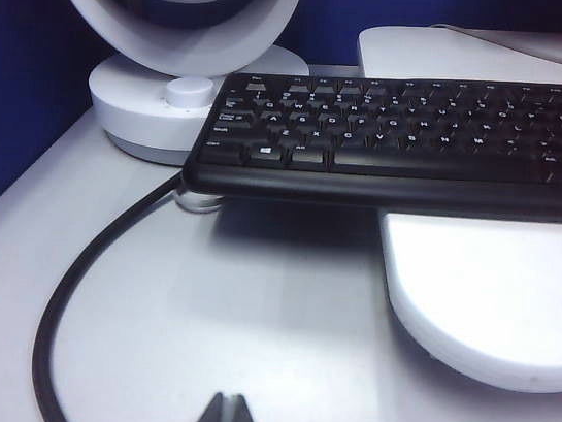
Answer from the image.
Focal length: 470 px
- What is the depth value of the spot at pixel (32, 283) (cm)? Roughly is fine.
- 29 centimeters
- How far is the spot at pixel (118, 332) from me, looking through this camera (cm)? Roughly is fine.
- 26 centimeters
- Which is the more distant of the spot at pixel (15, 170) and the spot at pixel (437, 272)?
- The spot at pixel (15, 170)
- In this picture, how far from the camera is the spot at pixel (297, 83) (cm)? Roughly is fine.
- 34 centimeters
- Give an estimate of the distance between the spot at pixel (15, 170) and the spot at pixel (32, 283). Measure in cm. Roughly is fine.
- 13 centimeters
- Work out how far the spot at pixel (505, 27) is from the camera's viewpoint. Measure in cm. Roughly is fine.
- 55 centimeters
